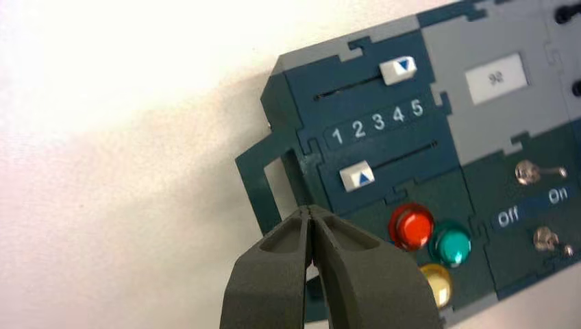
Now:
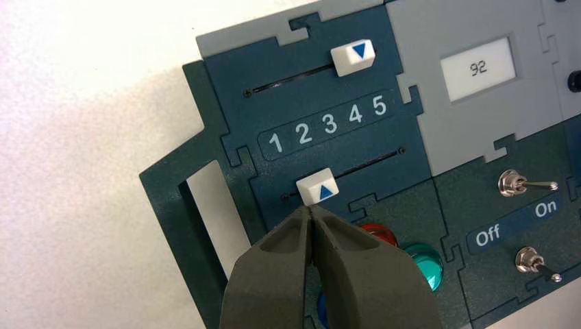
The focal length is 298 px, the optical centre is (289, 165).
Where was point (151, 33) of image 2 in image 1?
[221, 53]
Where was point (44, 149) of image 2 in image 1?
[136, 146]
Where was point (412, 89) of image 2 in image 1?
[443, 94]
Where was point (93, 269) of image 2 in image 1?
[169, 248]
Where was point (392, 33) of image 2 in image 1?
[426, 51]
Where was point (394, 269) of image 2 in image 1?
on the gripper
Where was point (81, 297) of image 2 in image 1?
[159, 272]
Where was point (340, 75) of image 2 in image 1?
[387, 83]
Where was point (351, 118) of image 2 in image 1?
[395, 117]
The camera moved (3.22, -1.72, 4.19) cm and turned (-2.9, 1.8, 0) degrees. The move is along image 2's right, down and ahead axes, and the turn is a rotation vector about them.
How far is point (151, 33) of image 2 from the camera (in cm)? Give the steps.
Match in image 1: (221, 53)
Lens distortion: small
With the camera's turn undone = (221, 53) rotated by (2.9, -1.8, 0) degrees = (210, 34)
Parallax in x = 210 − 151 = 59 px
Pixels from centre = 210 − 289 = -79 px
Depth = (focal length × move right − pixels from centre × move ahead) ÷ parallax = (298 × 3.22 − (-79) × 4.19) ÷ 59 = (959.56 − (-331.01)) ÷ 59 = 1290.57 ÷ 59 = 21.9 cm
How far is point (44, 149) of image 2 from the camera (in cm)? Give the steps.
Match in image 1: (136, 146)
Lens distortion: small
With the camera's turn undone = (136, 146) rotated by (2.9, -1.8, 0) degrees = (123, 130)
Parallax in x = 123 − 44 = 79 px
Pixels from centre = 123 − 289 = -166 px
Depth = (focal length × move right − pixels from centre × move ahead) ÷ parallax = (298 × 3.22 − (-166) × 4.19) ÷ 79 = (959.56 − (-695.54)) ÷ 79 = 1655.1 ÷ 79 = 21.0 cm
